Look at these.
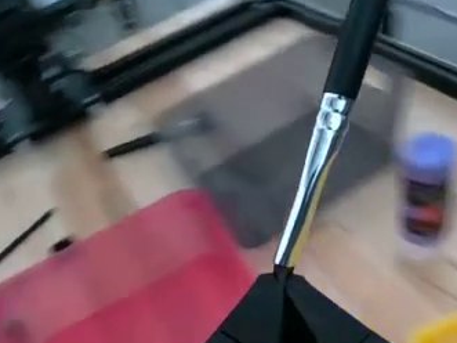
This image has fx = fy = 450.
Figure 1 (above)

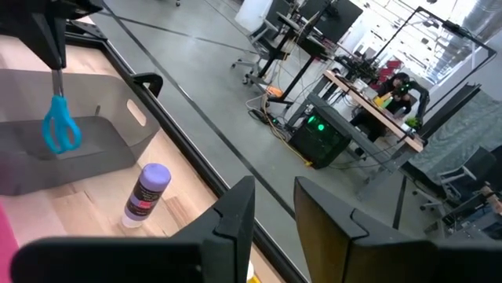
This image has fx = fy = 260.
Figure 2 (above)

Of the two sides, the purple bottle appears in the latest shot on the left.
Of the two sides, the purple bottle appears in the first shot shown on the right.
